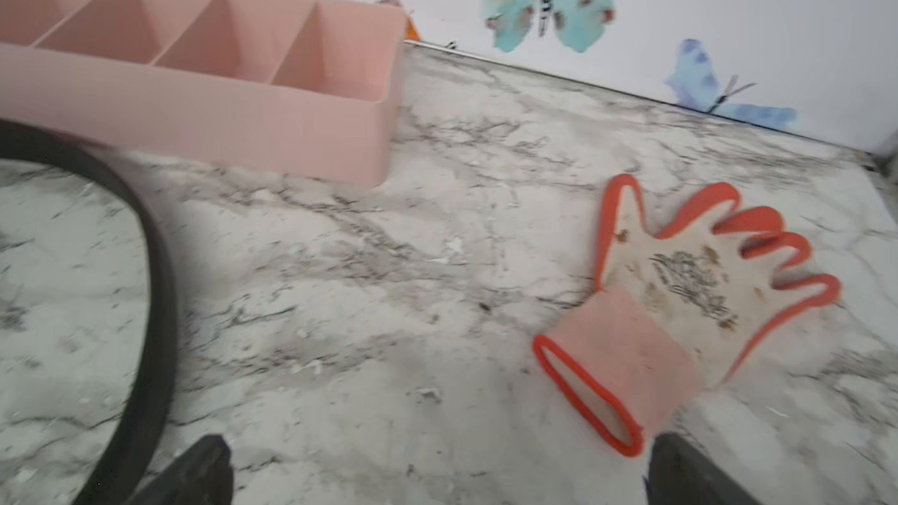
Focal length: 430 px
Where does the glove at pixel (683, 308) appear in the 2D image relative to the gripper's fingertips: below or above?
In the 2D image, the glove at pixel (683, 308) is above the gripper's fingertips.
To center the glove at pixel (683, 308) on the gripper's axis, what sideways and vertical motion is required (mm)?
It's 150 mm to the right and 74 mm down.
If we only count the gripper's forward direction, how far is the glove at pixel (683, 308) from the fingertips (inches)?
Approximately 5.7 in.
